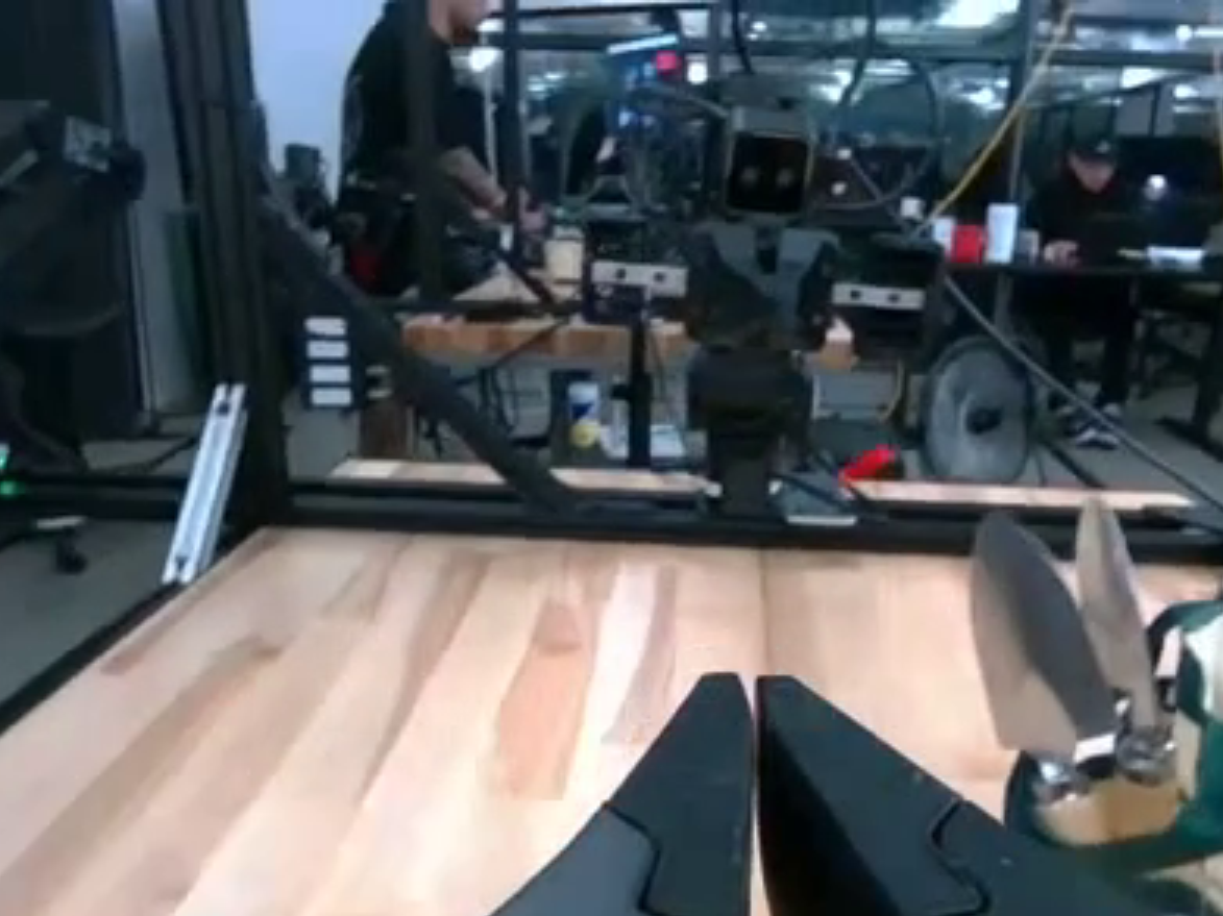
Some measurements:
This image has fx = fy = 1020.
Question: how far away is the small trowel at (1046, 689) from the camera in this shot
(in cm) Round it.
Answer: 29 centimetres

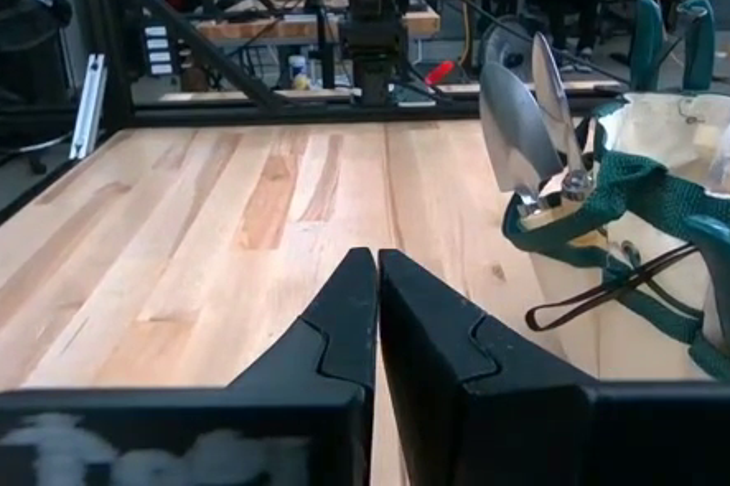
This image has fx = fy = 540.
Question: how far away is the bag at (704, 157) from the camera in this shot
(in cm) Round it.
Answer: 31 centimetres

